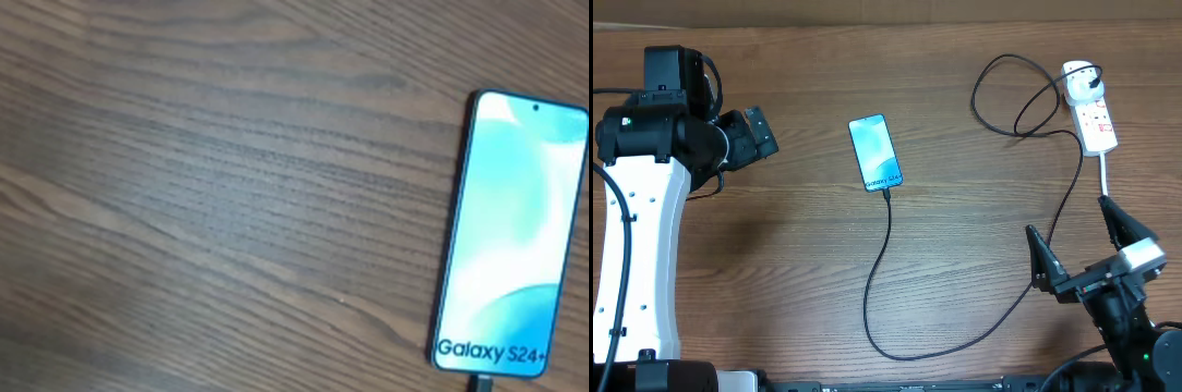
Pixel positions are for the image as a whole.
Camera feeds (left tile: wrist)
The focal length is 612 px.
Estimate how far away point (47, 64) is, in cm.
29.1
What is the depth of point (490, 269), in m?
0.34
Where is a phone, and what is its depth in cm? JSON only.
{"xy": [514, 233], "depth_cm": 34.2}
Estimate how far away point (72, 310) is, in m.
0.31
